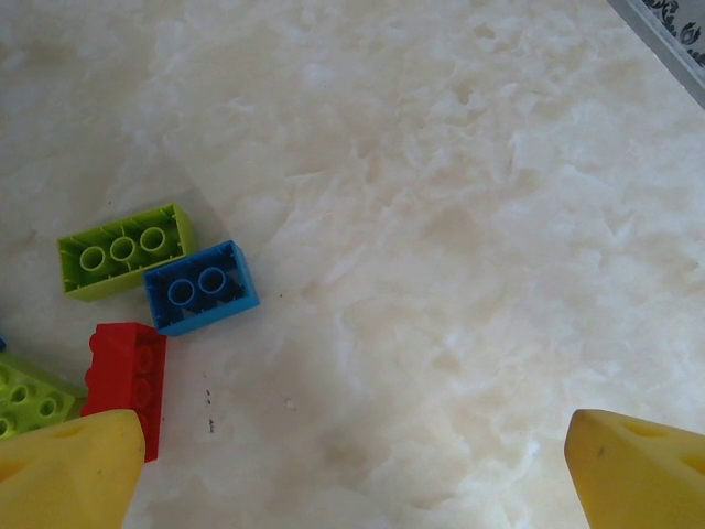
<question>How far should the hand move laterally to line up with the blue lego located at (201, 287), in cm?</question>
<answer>That's 7.4 cm left.</answer>
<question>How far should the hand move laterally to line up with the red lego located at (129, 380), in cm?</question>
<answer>That's 10.0 cm left.</answer>
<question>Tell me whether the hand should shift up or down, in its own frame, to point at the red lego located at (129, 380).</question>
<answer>The gripper should go down.</answer>
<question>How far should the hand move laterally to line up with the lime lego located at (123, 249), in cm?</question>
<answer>That's 12.0 cm left.</answer>
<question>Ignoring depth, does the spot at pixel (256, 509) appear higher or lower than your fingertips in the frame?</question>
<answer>The spot at pixel (256, 509) is lower in the frame.</answer>
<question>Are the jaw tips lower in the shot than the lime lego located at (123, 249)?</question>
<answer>Yes.</answer>
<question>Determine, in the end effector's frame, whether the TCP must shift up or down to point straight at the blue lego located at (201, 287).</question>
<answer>You'd move down.</answer>
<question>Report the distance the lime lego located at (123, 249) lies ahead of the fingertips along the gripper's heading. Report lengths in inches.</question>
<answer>It's 5.5 in.</answer>
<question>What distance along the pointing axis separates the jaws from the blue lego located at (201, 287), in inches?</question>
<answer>Close to 4.6 in.</answer>
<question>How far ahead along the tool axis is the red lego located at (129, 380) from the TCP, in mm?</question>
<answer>Approximately 83 mm.</answer>
